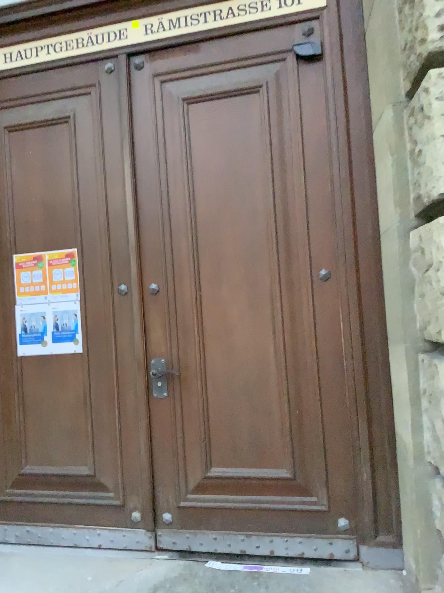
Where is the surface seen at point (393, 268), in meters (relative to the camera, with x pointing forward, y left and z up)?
(2.09, -0.73, 0.09)

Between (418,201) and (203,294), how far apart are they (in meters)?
1.21

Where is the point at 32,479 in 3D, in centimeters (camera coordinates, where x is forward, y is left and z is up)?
(291, 112, -112)

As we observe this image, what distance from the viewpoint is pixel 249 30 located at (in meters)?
2.64

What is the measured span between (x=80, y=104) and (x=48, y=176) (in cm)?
46

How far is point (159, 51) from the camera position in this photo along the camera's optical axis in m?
2.77

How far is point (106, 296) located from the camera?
2814 millimetres

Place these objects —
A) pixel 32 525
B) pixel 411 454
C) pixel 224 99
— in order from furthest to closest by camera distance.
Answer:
1. pixel 32 525
2. pixel 224 99
3. pixel 411 454

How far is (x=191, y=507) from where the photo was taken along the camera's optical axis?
2.68 m

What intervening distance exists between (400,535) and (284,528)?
0.57 metres

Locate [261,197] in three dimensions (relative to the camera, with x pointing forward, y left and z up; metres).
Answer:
(2.62, -0.22, 0.50)

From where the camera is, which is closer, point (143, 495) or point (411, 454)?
point (411, 454)

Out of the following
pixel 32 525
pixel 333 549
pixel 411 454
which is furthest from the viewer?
pixel 32 525

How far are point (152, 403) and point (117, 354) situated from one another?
13.3 inches

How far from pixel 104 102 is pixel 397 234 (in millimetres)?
1825

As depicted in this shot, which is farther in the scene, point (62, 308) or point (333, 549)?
point (62, 308)

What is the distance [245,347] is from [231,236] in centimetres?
60

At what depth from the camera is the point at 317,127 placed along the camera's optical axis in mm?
2557

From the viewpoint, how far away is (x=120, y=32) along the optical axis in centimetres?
281

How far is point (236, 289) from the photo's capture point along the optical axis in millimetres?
2652

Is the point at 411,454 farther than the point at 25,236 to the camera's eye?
No

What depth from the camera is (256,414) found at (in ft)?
8.59

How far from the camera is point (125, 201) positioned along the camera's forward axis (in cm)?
279
